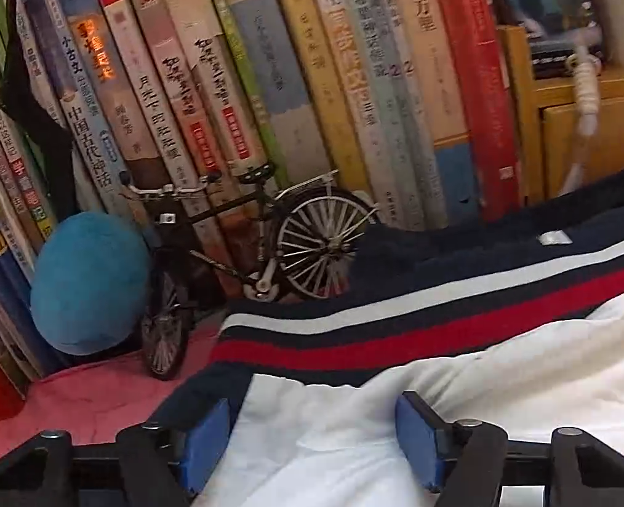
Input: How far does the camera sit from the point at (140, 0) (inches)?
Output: The point at (140, 0) sits about 8.3 inches away.
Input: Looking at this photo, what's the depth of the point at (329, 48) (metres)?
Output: Roughly 0.244 metres.
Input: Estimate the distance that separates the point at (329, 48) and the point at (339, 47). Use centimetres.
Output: Best guess: 0.8 centimetres.
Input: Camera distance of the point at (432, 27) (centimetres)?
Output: 23.2 centimetres, roughly.
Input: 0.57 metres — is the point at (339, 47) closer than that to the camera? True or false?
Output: True
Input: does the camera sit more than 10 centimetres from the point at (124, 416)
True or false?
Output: True
